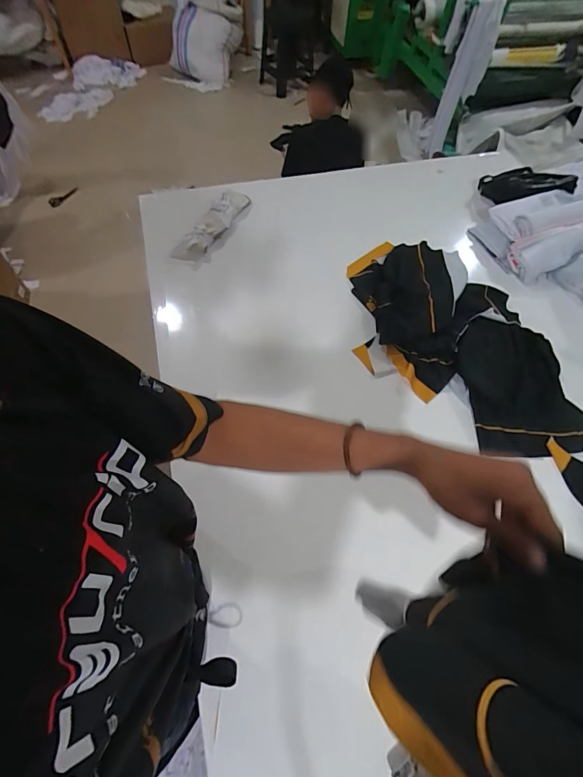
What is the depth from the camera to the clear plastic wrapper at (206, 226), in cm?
101.4
